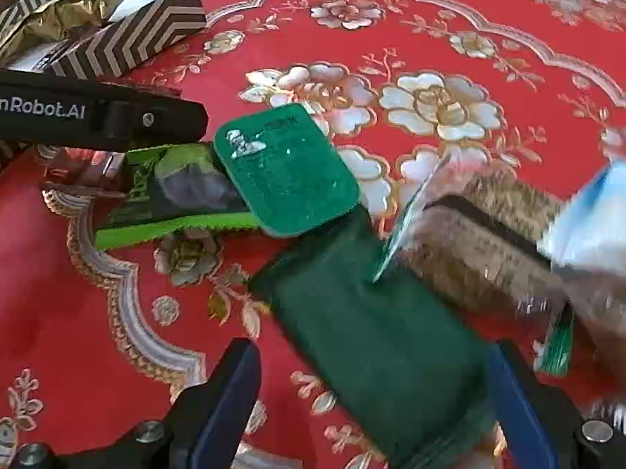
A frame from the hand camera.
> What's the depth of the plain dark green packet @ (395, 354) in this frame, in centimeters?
I'd estimate 13.0 cm.
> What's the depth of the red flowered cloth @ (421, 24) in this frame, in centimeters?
I'd estimate 25.1 cm.
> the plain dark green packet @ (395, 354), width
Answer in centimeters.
It measures about 4.5 cm.
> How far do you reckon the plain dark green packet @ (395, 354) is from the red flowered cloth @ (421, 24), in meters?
0.209 m
